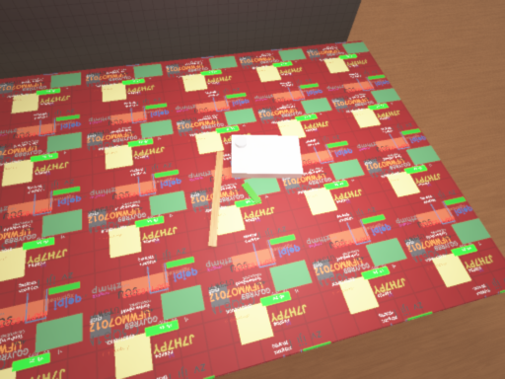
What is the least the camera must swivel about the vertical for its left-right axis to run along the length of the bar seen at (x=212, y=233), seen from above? 89 deg
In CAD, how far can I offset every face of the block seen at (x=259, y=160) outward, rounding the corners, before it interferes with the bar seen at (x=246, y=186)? 1.4 cm
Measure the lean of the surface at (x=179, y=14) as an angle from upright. 0 deg
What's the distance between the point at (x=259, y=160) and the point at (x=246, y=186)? 7.4 cm
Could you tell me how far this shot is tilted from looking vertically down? 31 deg
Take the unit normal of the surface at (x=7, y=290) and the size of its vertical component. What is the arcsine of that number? 90 deg
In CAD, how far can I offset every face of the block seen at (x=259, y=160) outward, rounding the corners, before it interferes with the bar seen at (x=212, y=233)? 2.0 cm
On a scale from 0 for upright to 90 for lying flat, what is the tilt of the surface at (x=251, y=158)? 90 deg
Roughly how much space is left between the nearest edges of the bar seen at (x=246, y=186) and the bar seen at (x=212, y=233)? 4.9 cm
